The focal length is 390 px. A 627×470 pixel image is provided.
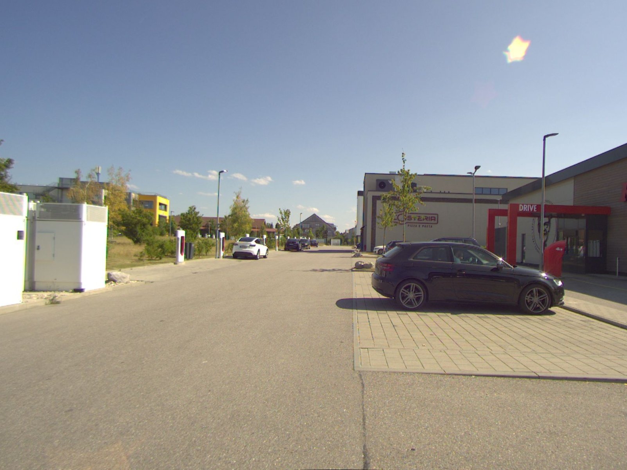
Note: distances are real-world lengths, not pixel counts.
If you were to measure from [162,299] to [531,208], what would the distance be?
18417 mm

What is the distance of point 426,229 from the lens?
144 ft

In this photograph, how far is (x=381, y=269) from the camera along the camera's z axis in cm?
809

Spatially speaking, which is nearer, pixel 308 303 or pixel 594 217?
pixel 308 303

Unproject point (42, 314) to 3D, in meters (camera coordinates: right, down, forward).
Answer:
(-5.15, 1.45, 7.75)

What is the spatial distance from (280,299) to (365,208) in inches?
1444

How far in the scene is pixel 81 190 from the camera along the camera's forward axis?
148 ft

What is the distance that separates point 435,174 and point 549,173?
22990 millimetres

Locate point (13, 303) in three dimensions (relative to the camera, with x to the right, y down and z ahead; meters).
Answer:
(-6.25, 1.38, 8.54)

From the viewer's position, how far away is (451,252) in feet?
27.1

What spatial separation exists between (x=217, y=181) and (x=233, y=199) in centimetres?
4458

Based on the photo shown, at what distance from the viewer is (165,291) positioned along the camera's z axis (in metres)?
10.6

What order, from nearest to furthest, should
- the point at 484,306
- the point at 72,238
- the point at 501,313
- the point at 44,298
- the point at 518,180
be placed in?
the point at 501,313
the point at 484,306
the point at 44,298
the point at 72,238
the point at 518,180

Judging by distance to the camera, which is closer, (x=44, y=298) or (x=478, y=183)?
(x=44, y=298)

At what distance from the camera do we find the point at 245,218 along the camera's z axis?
224 ft

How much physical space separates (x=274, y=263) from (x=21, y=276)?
11.7 metres

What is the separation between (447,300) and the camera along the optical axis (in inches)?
348

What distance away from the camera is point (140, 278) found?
13.5m

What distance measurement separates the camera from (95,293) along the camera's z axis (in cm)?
1029

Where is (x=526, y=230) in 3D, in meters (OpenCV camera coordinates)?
(16.33, -0.33, 28.52)

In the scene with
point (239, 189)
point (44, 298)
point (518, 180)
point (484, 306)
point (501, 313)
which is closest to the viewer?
point (501, 313)

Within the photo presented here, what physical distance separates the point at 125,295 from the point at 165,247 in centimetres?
1552
